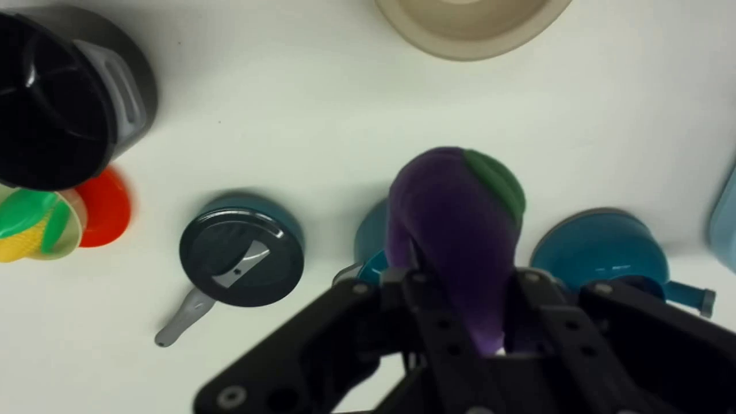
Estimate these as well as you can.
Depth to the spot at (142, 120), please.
About 0.276 m
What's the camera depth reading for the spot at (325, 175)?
About 0.391 m
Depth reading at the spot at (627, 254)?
About 0.386 m
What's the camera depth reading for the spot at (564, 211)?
About 0.427 m
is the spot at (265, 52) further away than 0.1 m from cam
Yes
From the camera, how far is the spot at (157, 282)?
About 0.440 m
